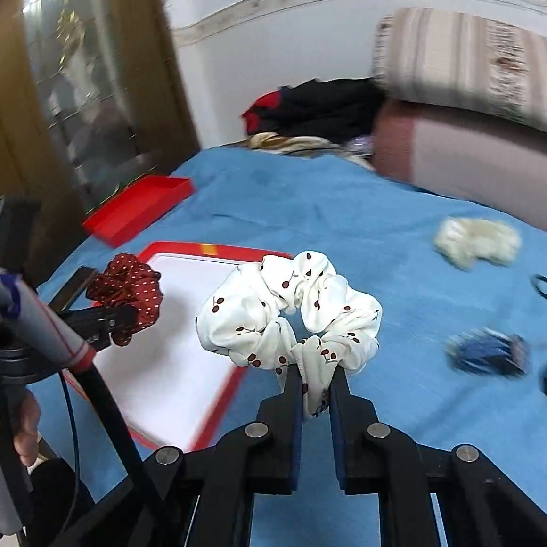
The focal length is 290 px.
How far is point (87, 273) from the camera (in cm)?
43.2
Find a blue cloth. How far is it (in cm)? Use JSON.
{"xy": [340, 208], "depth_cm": 46.1}
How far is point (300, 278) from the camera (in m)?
0.155
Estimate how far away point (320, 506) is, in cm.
18.4
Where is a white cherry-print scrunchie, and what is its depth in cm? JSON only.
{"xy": [290, 310], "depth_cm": 15.1}
